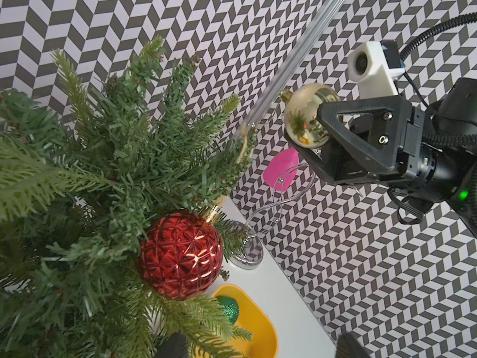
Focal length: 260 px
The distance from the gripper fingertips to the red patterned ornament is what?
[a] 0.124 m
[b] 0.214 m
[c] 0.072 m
c
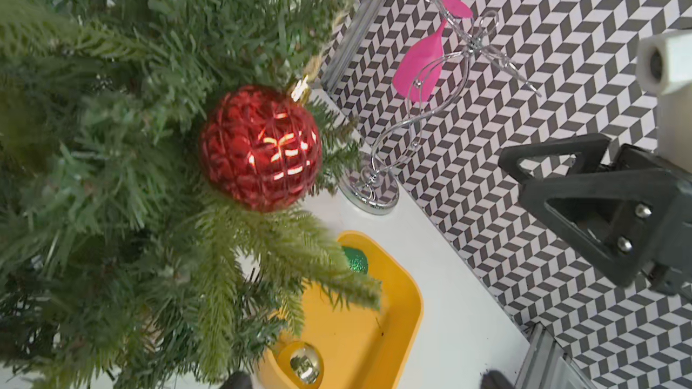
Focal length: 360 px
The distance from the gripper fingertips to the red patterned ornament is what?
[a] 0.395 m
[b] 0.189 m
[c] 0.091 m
c
